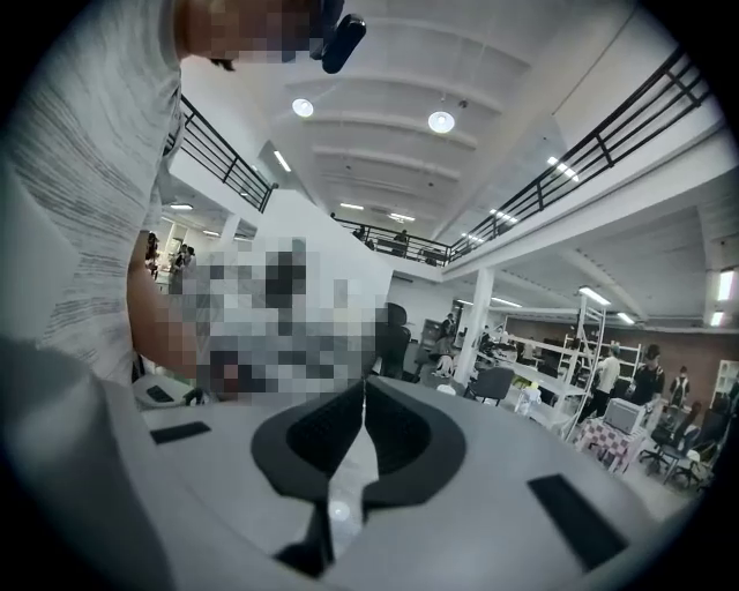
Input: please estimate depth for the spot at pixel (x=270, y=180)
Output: about 176.7in
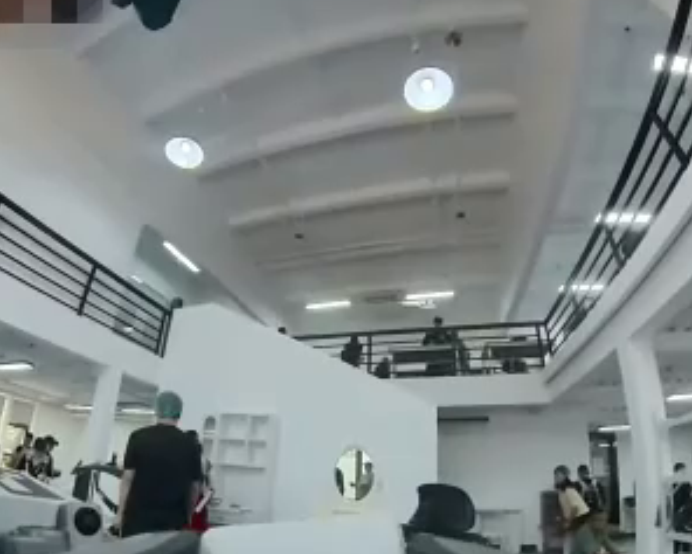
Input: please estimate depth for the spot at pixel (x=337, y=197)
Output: about 228.3in
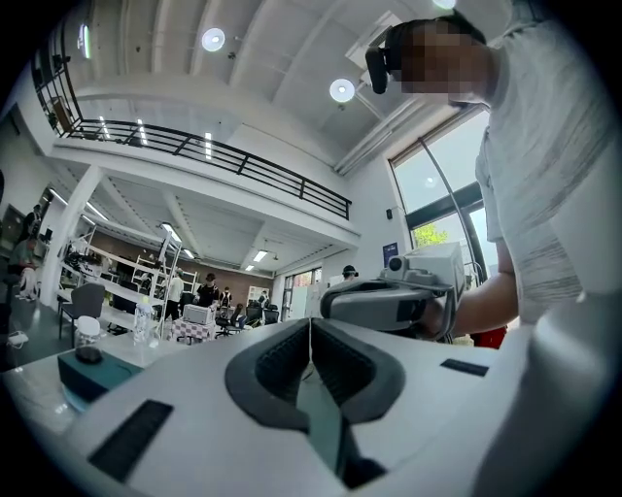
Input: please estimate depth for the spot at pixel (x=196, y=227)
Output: about 130.5in
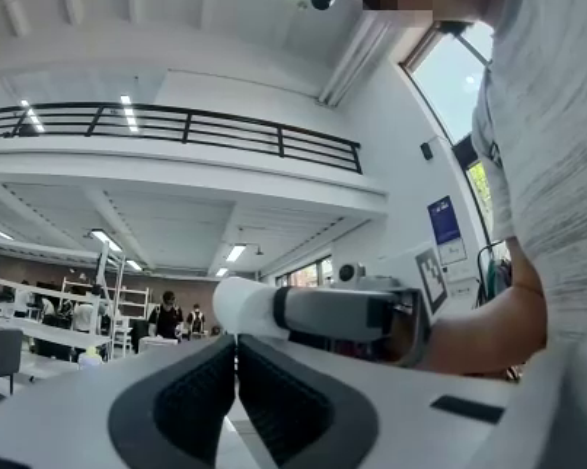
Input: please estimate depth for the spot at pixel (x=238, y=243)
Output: about 165.9in
